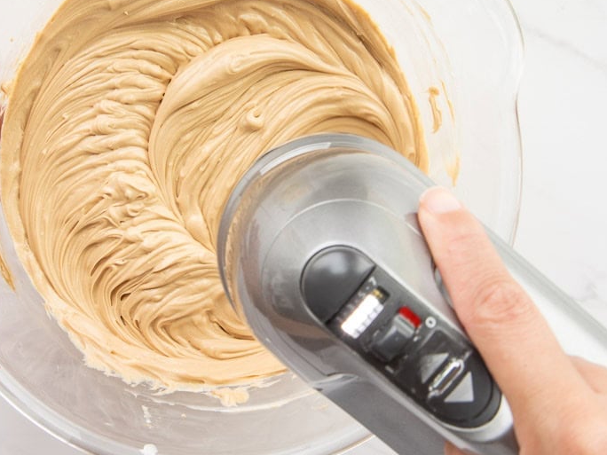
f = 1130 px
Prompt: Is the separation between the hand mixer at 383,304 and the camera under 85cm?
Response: Yes.

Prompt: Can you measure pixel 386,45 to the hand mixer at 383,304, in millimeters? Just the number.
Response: 171

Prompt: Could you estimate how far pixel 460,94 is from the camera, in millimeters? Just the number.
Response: 493

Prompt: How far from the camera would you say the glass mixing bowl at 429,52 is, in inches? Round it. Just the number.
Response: 20

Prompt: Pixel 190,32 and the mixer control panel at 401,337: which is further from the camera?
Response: pixel 190,32

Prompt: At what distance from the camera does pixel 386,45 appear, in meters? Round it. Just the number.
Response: 0.50

